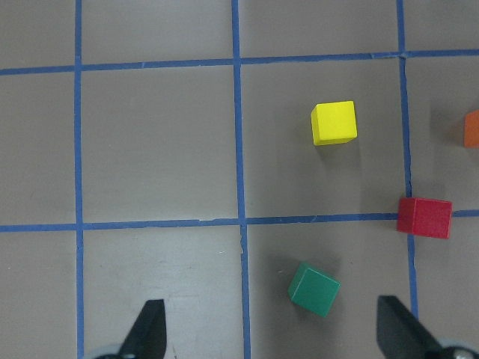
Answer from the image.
Tell me how far the end effector's fingertips are from the red block seen at (x=424, y=217). Reply in plain English.
=> Measured at the fingertips, my distance to the red block seen at (x=424, y=217) is 36.5cm.
